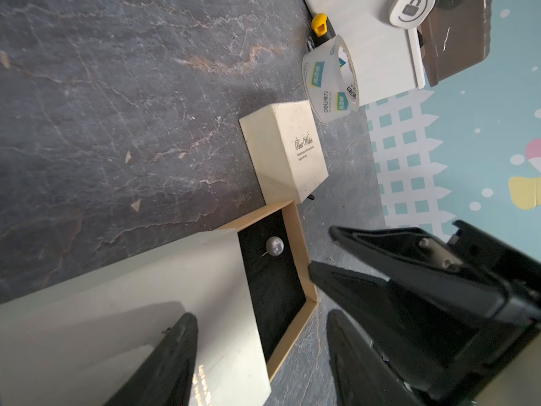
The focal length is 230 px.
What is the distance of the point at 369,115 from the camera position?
68.2 cm

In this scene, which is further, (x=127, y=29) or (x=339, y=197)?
(x=339, y=197)

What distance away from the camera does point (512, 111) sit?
521 millimetres

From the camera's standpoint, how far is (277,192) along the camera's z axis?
0.198 metres

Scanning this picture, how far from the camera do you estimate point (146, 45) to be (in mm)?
133

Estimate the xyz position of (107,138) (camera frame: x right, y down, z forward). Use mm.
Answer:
(-83, -30, 110)

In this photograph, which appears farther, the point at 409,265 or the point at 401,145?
the point at 401,145

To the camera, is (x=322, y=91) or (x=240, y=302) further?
(x=322, y=91)

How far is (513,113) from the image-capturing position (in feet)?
1.708

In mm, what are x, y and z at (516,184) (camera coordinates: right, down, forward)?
(551, -39, 535)

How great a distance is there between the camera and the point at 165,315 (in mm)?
89

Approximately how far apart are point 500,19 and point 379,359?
769 millimetres

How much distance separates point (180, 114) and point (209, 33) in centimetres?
8.0

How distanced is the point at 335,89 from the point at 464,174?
1.577ft

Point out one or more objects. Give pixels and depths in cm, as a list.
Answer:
- sleeve [126, 316]: 7.8 cm
- drawer [299, 246]: 19.5 cm

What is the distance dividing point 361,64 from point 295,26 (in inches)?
6.35

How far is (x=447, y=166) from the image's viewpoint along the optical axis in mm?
596

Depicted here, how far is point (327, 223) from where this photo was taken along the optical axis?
0.323m
